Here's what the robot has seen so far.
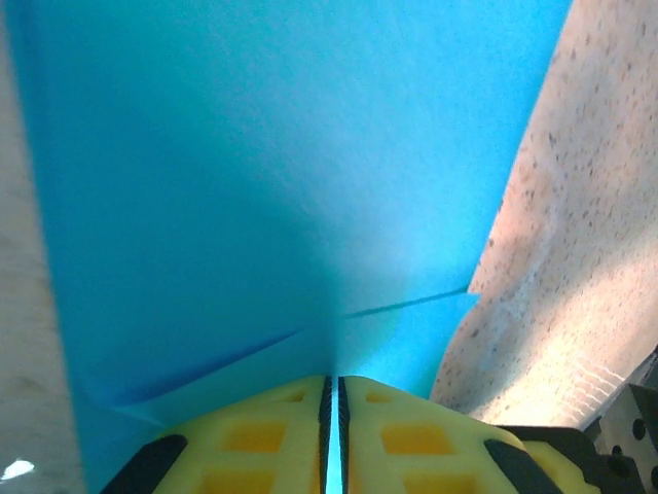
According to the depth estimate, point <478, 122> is 9.1 centimeters from the camera.
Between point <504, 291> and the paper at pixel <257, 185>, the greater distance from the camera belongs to point <504, 291>.
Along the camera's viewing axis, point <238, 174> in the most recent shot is 5.9 centimeters out.
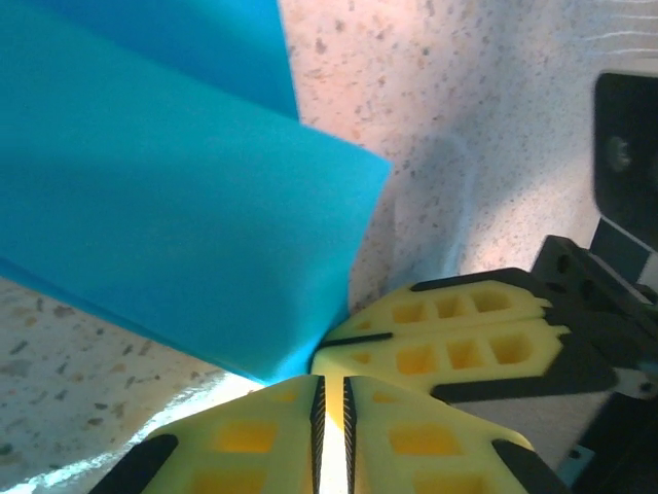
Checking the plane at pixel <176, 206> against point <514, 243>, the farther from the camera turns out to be point <514, 243>.
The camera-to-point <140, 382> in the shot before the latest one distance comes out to 6.2 centimeters.
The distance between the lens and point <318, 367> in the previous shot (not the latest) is 8.8 centimeters.
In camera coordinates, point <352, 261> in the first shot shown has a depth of 8.1 centimeters.
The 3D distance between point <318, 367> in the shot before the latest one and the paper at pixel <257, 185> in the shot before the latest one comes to 4.5 centimeters.
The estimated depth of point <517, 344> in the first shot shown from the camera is 16.9 centimeters.
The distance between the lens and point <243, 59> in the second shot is 7.1 centimeters.
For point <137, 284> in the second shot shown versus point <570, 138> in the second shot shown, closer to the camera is point <137, 284> in the second shot shown.
